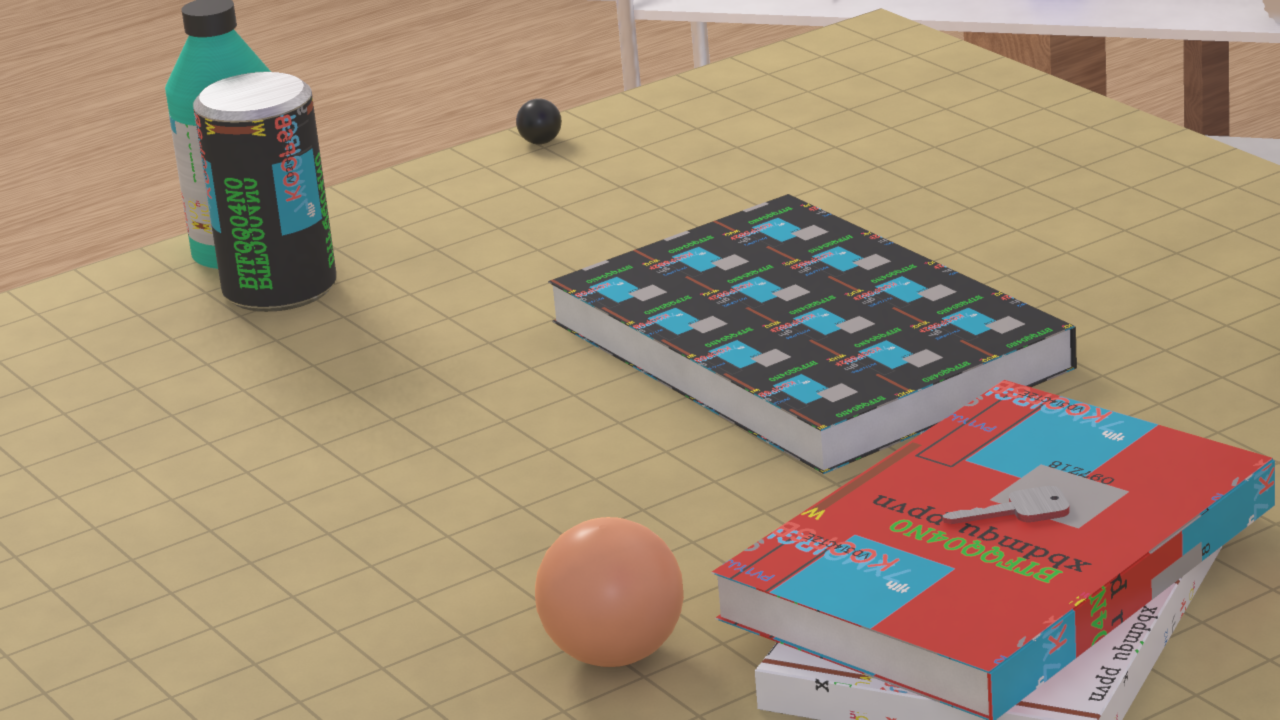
The distance between the lens and the book at (1001, 574) is 1.4 m.
The ball at (538, 121) is at a depth of 2.0 m.
When the surface at (1053, 698) and the surface at (361, 508) are compared by distance to the camera, the closer is the surface at (1053, 698).
The segment joining the ball at (538, 121) and the key at (1020, 506) has a length of 0.6 m.
The depth of the key at (1020, 506) is 1.5 m.
Of the pair the surface at (1220, 331) and the surface at (807, 699), the one farther out is the surface at (1220, 331).
